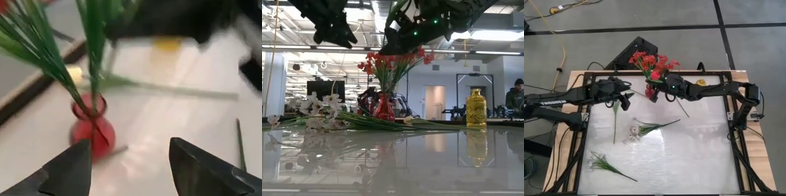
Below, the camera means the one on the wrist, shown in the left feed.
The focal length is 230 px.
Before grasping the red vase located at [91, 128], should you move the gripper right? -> No
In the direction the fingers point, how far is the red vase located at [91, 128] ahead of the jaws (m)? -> 0.179 meters
